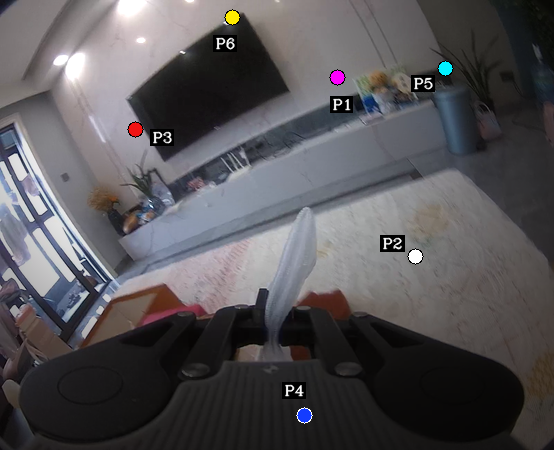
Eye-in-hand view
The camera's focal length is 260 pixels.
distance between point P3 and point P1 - 1.7 metres
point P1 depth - 1.5 metres
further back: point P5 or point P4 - point P5
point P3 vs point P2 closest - point P2
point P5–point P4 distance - 2.1 metres
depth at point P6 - 1.3 metres
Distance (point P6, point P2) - 1.8 metres
